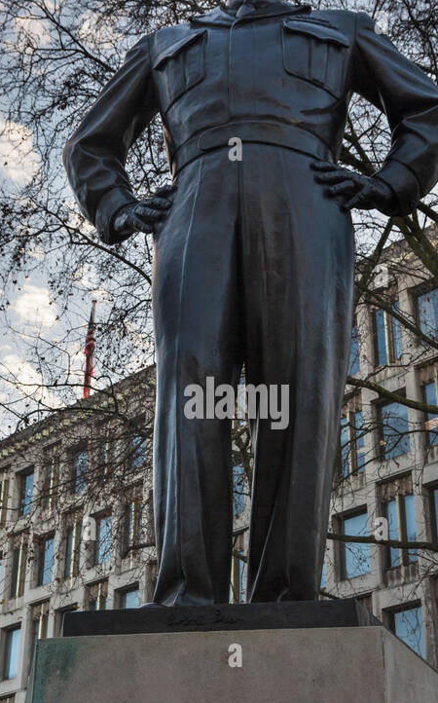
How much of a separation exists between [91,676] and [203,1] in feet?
40.8

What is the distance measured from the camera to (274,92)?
14.1 ft

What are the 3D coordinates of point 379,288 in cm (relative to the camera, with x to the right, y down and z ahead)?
(209, -81, 1519)

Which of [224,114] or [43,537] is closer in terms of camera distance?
[224,114]

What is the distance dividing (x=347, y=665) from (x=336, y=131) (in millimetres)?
2161

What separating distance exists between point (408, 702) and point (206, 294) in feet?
5.00

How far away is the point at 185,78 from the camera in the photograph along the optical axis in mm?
4472

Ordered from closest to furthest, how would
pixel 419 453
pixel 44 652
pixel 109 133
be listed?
pixel 44 652 < pixel 109 133 < pixel 419 453

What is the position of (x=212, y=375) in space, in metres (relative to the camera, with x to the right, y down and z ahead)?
(-0.02, 0.08, 3.91)

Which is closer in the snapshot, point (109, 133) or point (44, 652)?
point (44, 652)

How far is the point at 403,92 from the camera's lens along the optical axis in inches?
178

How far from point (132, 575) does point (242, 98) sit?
35432mm

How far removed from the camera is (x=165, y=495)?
3.87 m

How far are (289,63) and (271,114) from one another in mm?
237

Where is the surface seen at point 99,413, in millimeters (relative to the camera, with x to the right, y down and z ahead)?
(-1535, 798, 14909)

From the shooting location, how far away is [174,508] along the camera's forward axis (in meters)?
3.81

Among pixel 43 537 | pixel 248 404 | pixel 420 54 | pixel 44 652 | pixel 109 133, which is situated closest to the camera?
pixel 44 652

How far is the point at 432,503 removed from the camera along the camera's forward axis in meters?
32.2

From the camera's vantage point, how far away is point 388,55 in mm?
4619

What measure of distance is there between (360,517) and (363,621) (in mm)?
31269

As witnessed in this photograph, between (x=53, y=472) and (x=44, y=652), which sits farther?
(x=53, y=472)

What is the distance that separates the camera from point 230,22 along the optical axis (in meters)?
4.58

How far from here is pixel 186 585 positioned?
12.1ft
